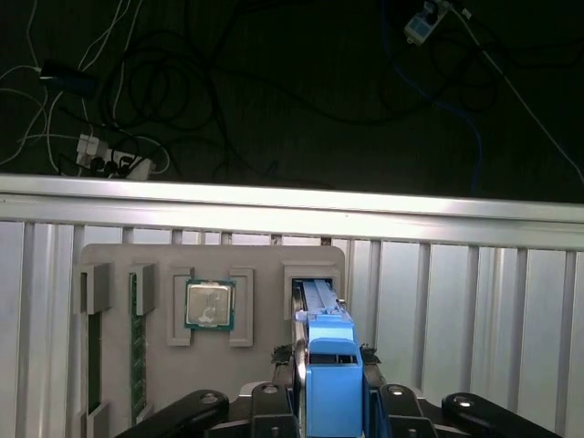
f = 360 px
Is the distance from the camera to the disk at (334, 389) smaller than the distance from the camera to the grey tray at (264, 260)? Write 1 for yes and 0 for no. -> 1
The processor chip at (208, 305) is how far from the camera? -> 26.5 centimeters
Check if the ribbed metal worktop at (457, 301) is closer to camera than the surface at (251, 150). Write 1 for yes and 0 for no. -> 1
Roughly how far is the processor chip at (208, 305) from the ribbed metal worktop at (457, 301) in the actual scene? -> 19.4 centimeters
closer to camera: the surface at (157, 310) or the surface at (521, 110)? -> the surface at (157, 310)
